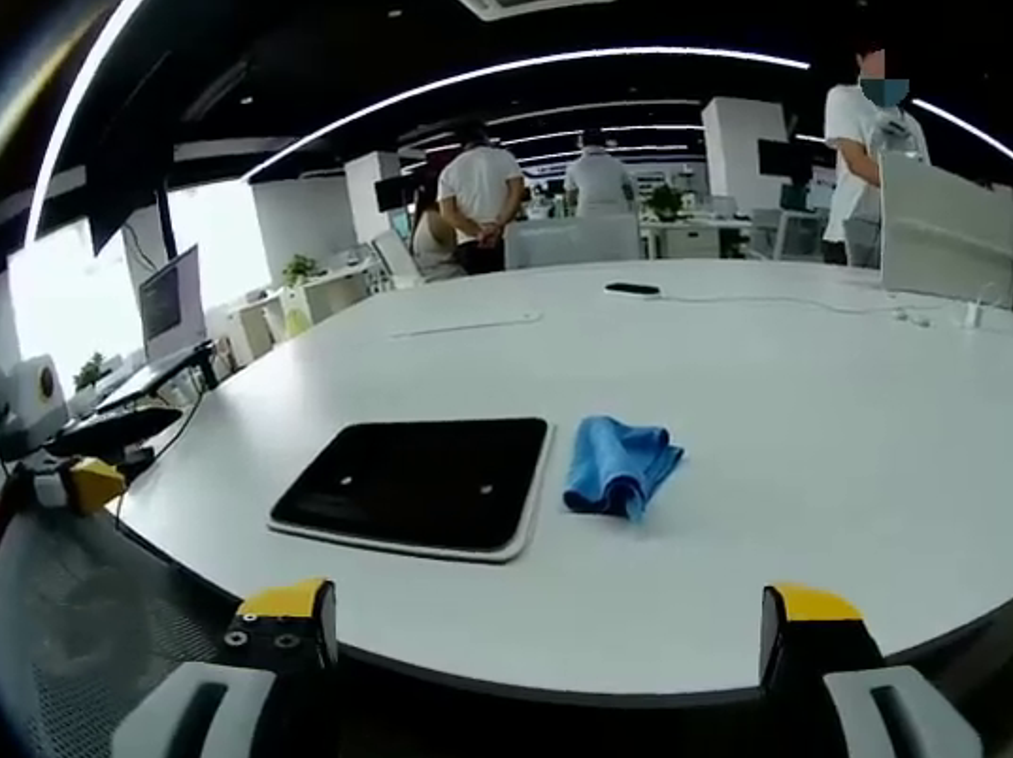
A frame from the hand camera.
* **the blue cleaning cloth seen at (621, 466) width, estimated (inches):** 2.6
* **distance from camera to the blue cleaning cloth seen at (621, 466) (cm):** 23.4
